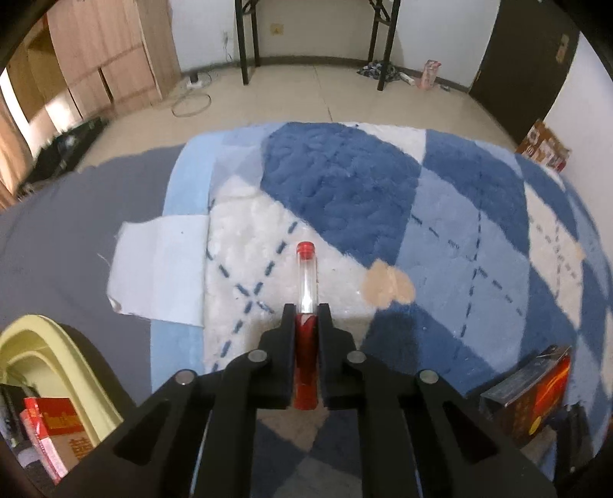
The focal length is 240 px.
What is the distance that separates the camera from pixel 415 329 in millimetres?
118

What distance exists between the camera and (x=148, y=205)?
0.155 meters

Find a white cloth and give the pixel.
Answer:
[161,276]

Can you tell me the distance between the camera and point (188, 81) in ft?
3.866

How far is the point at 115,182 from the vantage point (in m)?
0.163

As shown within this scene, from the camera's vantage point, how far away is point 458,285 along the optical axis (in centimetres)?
12.3

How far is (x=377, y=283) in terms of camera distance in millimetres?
131

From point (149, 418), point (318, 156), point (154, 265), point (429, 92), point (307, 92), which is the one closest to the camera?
point (149, 418)

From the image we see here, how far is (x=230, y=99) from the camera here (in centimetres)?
107.8

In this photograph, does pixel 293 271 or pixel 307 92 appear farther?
pixel 307 92

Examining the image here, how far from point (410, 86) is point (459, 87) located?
69.7cm

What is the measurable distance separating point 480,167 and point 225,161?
22.4cm

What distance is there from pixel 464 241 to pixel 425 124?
1.326 meters

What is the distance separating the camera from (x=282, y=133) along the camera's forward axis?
0.168 m

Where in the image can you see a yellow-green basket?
[50,349]

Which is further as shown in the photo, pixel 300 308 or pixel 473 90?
pixel 473 90

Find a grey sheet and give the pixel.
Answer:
(69, 215)

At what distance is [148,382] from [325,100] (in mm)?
1366

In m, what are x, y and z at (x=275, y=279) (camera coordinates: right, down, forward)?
(-0.016, 0.015, 0.134)

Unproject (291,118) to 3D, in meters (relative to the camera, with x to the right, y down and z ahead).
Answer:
(-0.052, -0.642, 1.001)
